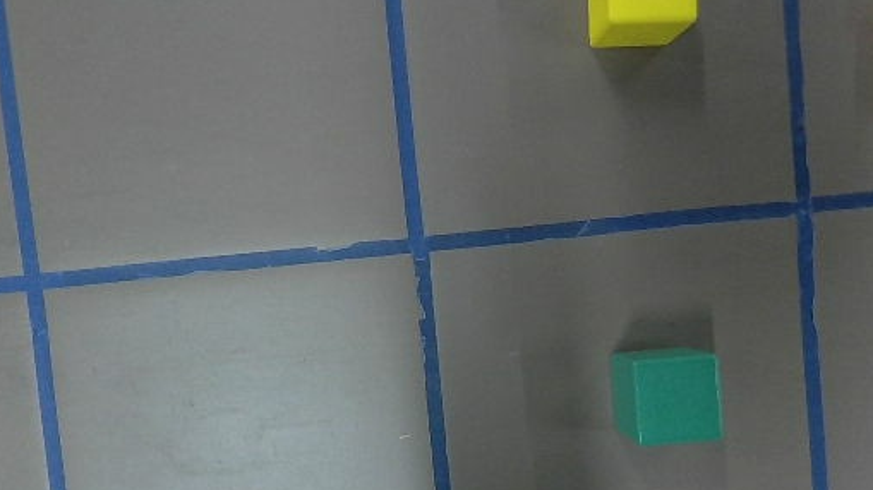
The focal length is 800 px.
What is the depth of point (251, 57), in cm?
48.2
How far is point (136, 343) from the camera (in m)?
0.491
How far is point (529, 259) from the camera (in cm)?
49.2
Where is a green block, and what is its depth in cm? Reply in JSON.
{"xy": [664, 389], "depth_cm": 44.8}
